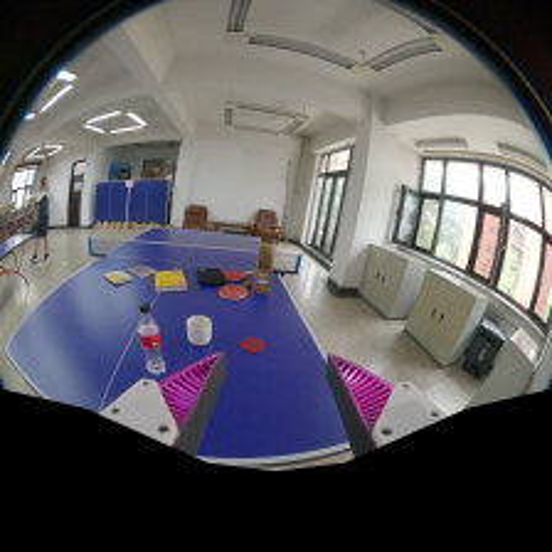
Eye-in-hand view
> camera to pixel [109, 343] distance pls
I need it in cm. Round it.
59 cm
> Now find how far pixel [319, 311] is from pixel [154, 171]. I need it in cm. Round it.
860 cm
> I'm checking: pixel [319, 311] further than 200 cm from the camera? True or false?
True
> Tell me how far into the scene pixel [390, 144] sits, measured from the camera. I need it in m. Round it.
2.79 m
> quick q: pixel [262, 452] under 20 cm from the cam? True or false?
False
